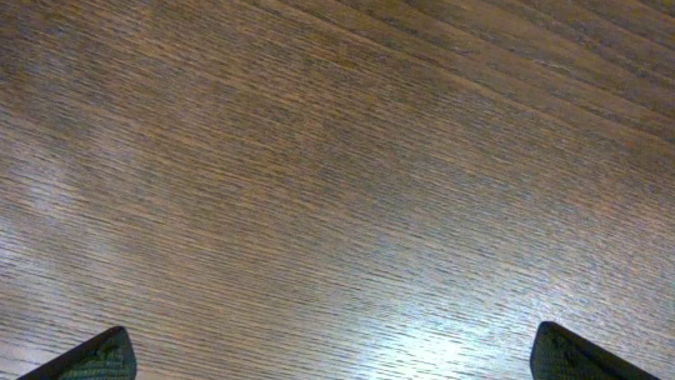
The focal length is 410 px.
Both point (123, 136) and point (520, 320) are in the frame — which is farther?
point (520, 320)

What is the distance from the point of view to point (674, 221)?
0.145m

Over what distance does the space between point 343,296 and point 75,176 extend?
0.327 ft

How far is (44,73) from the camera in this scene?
0.398ft

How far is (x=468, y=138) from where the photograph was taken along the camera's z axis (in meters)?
0.132

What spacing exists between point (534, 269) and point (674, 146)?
6.1cm

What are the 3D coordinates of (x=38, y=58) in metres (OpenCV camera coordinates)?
(-0.089, -0.039, 0.120)

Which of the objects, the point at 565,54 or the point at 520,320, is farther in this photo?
the point at 520,320

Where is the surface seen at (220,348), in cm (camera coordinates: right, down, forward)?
(-4.5, 6.1, 15.4)

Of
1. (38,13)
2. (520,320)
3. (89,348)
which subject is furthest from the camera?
(520,320)

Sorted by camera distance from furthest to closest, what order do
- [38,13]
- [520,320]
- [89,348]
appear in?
1. [520,320]
2. [38,13]
3. [89,348]

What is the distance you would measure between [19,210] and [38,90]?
42 millimetres

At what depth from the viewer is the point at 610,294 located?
154 mm

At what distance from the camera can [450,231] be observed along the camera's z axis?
143 mm

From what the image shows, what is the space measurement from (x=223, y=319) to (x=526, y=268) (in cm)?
11.5

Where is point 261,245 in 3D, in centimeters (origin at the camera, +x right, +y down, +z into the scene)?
(-2.7, 2.0, 14.2)

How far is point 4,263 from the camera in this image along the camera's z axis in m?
0.140

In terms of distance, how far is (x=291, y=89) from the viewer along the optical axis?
12.6cm

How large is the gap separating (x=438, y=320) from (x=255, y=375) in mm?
75

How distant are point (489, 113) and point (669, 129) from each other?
62mm

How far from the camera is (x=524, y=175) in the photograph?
0.450 feet

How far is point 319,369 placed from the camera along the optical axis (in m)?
0.159
